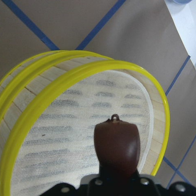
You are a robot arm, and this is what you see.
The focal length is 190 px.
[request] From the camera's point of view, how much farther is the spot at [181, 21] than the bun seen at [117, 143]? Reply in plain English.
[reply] Behind the bun seen at [117, 143], at a greater camera distance, sits the spot at [181, 21], by 41 cm.
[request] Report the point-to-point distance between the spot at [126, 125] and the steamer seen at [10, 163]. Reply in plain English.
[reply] The vector from the spot at [126, 125] to the steamer seen at [10, 163] has a length of 10 cm.
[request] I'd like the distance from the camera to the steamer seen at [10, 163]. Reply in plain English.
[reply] The steamer seen at [10, 163] lies at roughly 16 cm from the camera.
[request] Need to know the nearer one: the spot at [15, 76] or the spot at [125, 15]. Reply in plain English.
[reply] Of the spot at [15, 76] and the spot at [125, 15], the lower depth value goes to the spot at [15, 76].
